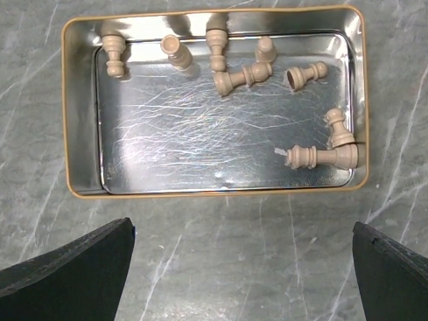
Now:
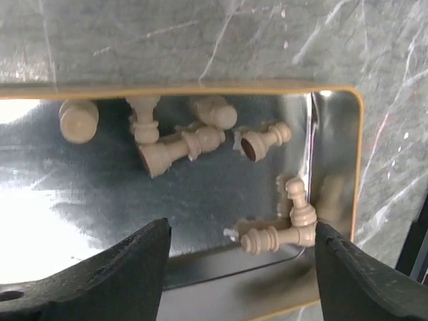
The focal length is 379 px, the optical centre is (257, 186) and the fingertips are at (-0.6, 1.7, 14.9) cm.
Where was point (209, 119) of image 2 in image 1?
[260, 56]
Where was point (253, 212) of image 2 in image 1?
[299, 136]
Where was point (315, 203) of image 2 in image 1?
[354, 134]
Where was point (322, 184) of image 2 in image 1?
[358, 117]
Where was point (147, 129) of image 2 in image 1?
[216, 60]
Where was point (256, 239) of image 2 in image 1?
[296, 152]
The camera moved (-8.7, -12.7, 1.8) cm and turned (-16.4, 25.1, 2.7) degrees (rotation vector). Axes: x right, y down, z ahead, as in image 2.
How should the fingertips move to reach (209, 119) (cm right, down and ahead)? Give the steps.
Same point in image 1: (260, 56)
Lens distortion: small
With the camera's turn undone = (260, 56) rotated by (16.4, -25.1, -2.7) degrees = (55, -105)
Disparity in y = -105 − 119 = -224 px
Pixels from centre = -105 − 186 = -291 px
Depth = (focal length × move down − pixels from centre × move ahead) / disparity = (379 × (-12.7) − (-291) × 1.8) / (-224) = (-4813.3 − (-523.8)) / (-224) = -4289.5 / (-224) = 19.1 cm
Right of the camera = (x − centre x) × depth / focal length = (209 − 257) × 19.1 / 379 = -2.4 cm
Down from the camera = (y − centre y) × depth / focal length = (119 − 186) × 19.1 / 379 = -3.4 cm
From the fingertips = (right, down, depth) − fingertips = (-2.4, -3.4, 19.1) − (-0.6, 1.7, 14.9) = (-1.8, -5.1, 4.2) cm
If I closed now, would that point be between the fingertips? no
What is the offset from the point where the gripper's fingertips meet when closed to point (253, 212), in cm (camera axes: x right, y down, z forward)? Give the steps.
Same point in image 1: (299, 136)
Lens distortion: small
With the camera's turn undone = (299, 136) rotated by (16.4, -25.1, -2.7) degrees = (117, 12)
Disparity in y = 12 − 212 = -200 px
Pixels from centre = 12 − 186 = -174 px
Depth = (focal length × move down − pixels from centre × move ahead) / disparity = (379 × (-12.7) − (-174) × 1.8) / (-200) = (-4813.3 − (-313.2)) / (-200) = -4500.1 / (-200) = 22.5 cm
Right of the camera = (x − centre x) × depth / focal length = (253 − 257) × 22.5 / 379 = -0.2 cm
Down from the camera = (y − centre y) × depth / focal length = (212 − 186) × 22.5 / 379 = 1.5 cm
From the fingertips = (right, down, depth) − fingertips = (-0.2, 1.5, 22.5) − (-0.6, 1.7, 14.9) = (0.4, -0.2, 7.6) cm
If I closed now, would that point be between the fingertips? no
